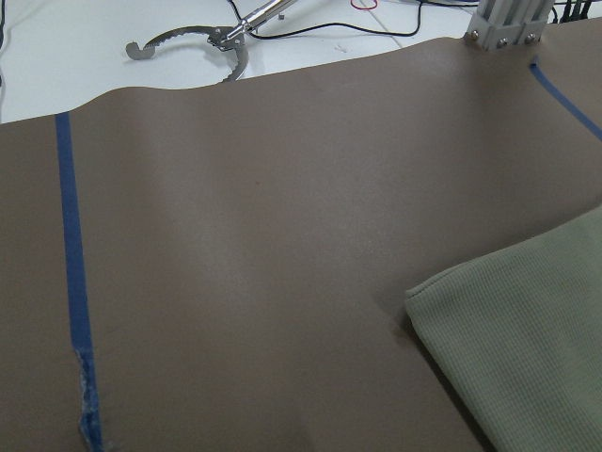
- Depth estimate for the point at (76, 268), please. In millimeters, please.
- Estimated at 258 millimeters.
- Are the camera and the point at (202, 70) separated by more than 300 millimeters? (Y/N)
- Y
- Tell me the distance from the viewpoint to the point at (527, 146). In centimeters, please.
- The camera is 33.8 centimeters from the point at (527, 146).
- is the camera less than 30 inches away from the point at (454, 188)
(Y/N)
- Y
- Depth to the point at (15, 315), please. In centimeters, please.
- Close to 23.9 centimeters.
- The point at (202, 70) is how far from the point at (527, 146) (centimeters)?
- Looks like 39.3 centimeters.
